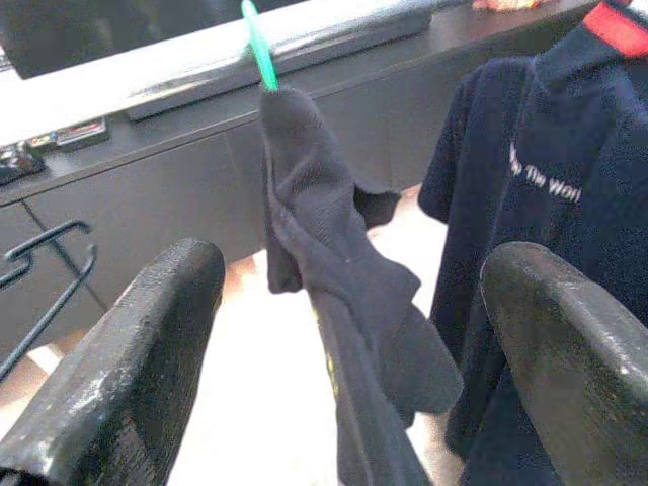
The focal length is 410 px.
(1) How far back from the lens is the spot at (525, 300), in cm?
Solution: 8.2
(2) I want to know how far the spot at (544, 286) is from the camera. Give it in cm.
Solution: 7.7
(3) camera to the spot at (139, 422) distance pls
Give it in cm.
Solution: 5.9
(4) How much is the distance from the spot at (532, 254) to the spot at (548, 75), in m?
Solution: 0.291
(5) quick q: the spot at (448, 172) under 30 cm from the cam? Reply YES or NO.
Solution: NO
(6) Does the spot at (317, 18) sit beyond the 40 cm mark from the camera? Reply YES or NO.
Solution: NO
